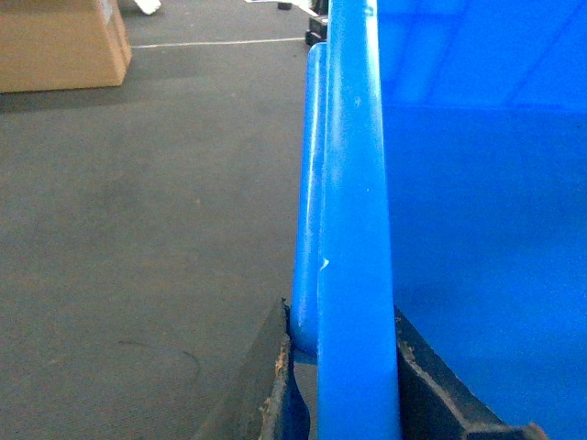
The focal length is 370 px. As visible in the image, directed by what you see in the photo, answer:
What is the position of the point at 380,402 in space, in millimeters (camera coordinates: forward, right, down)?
(66, 14, 31)

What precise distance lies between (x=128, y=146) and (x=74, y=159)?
0.105 m

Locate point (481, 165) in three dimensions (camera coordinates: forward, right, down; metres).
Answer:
(0.274, 0.133, -0.047)

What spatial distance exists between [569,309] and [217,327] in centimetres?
33.2

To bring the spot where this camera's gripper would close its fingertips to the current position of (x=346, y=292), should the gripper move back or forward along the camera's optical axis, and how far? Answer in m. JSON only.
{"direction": "back", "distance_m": 0.026}

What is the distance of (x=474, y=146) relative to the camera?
0.278 m

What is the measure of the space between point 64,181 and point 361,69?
0.697 m

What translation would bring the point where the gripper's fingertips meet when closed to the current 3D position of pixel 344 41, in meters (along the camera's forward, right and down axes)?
(0.009, 0.004, -0.078)

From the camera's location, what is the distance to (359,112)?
0.096m

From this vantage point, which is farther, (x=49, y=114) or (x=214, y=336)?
(x=49, y=114)

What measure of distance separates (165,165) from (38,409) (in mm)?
399

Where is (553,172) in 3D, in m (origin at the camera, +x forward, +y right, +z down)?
(0.272, 0.185, -0.041)

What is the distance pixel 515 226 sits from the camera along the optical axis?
0.257 metres

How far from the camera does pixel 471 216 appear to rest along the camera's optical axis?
259 millimetres

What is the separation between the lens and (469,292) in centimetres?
23.9

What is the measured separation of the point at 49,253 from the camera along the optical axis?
52.0cm

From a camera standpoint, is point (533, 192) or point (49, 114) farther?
point (49, 114)

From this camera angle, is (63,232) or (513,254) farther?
(63,232)

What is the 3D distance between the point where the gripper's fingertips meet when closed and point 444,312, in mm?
159

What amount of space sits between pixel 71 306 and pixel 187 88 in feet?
2.404

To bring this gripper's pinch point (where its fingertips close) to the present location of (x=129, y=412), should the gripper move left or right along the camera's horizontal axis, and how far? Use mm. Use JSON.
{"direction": "left", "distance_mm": 171}

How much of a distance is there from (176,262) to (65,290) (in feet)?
0.465

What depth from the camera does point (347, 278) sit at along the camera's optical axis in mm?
75

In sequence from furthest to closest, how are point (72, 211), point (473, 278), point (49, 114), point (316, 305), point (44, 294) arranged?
1. point (49, 114)
2. point (72, 211)
3. point (44, 294)
4. point (473, 278)
5. point (316, 305)

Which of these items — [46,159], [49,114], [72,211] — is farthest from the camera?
[49,114]

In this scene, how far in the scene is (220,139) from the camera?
73.9 centimetres

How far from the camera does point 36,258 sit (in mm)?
518
